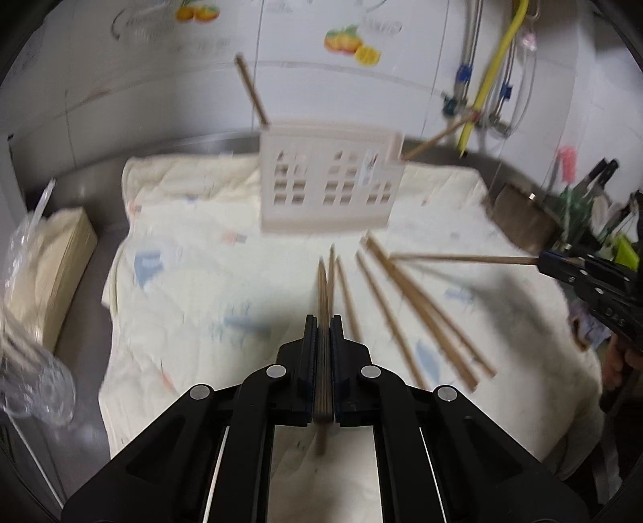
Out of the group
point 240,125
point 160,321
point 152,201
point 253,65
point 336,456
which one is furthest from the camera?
point 240,125

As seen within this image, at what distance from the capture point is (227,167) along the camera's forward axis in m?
0.316

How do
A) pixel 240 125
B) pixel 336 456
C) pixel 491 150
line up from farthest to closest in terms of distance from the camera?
pixel 491 150
pixel 240 125
pixel 336 456

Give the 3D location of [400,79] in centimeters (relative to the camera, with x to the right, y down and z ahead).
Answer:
(13.7, -32.2, 34.0)

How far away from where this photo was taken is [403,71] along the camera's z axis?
0.330 meters

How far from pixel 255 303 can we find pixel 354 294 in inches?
4.20

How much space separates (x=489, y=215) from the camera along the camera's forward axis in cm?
48.3

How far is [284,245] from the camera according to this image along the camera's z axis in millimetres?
316

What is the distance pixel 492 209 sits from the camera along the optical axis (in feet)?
1.663

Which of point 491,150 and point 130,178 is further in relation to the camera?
point 491,150

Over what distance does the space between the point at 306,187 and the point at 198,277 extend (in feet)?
0.539

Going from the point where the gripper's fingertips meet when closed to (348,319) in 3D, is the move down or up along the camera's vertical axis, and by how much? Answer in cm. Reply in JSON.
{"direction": "down", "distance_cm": 2.5}

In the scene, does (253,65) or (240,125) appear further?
(240,125)

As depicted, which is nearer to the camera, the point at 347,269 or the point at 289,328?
the point at 289,328

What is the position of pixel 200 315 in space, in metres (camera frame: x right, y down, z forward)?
(-0.123, 0.055, 0.221)

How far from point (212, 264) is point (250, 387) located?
0.230 metres

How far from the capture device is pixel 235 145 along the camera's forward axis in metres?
0.317

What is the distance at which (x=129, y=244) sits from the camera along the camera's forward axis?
0.822ft

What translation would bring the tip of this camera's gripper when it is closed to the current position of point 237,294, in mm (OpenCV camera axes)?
(-90, 2, 117)

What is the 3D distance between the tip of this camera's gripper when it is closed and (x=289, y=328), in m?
0.106

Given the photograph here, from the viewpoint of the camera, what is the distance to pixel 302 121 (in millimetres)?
354

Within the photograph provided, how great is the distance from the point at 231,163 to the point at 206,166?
36 millimetres

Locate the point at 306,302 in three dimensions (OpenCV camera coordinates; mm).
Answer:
(-18, 44, 253)

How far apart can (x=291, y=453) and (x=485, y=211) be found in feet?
1.951

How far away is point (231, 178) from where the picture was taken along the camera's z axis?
1.081 feet

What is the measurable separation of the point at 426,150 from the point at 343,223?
268 millimetres

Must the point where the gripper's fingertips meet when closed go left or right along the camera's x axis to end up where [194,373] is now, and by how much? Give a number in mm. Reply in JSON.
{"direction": "left", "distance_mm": 112}
